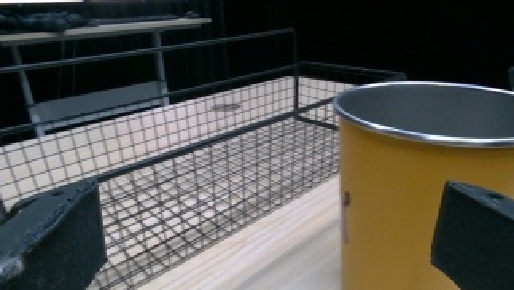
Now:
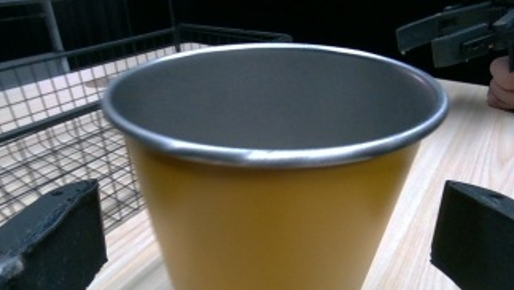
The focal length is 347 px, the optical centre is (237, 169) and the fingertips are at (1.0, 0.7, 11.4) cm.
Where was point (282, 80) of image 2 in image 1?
[430, 108]
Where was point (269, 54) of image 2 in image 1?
[421, 89]
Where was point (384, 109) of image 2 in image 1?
out of view
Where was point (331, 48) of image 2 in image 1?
[471, 86]
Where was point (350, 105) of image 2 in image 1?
[487, 127]
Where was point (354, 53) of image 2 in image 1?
[490, 89]
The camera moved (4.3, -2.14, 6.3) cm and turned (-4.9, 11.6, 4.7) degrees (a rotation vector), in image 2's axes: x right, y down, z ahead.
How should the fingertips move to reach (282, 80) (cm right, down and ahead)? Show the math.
In image 1: (430, 108)
Lens distortion: small
Corrected for the turn = (430, 108) rotated by (4.9, -11.6, -4.7) degrees = (343, 71)
Parallax in x = 343 - 282 = 61 px
Pixels from centre = 343 - 237 = 106 px
Depth = (focal length × move right - pixels from centre × move ahead) / parallax = (347 × 4.3 - 106 × 6.3) / 61 = (1492.1 - 667.8) / 61 = 824.3 / 61 = 13.5 cm
Right of the camera = (x - centre x) × depth / focal length = (282 - 237) × 13.5 / 347 = 1.8 cm
Down from the camera = (y - centre y) × depth / focal length = (80 - 169) × 13.5 / 347 = -3.5 cm
Offset = (right, down, depth) - fingertips = (1.8, -3.5, 13.5) - (1.0, 0.7, 11.4) = (0.8, -4.2, 2.1) cm
Between the fingers? no
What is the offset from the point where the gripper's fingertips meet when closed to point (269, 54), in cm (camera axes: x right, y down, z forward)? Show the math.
In image 1: (421, 89)
Lens distortion: small
Corrected for the turn = (421, 89) rotated by (4.9, -11.6, -4.7) degrees = (334, 53)
Parallax in x = 334 - 269 = 65 px
Pixels from centre = 334 - 237 = 97 px
Depth = (focal length × move right - pixels from centre × move ahead) / parallax = (347 × 4.3 - 97 × 6.3) / 65 = (1492.1 - 611.1) / 65 = 881 / 65 = 13.6 cm
Right of the camera = (x - centre x) × depth / focal length = (269 - 237) × 13.6 / 347 = 1.3 cm
Down from the camera = (y - centre y) × depth / focal length = (54 - 169) × 13.6 / 347 = -4.5 cm
Offset = (right, down, depth) - fingertips = (1.3, -4.5, 13.6) - (1.0, 0.7, 11.4) = (0.3, -5.2, 2.2) cm
Between the fingers? no
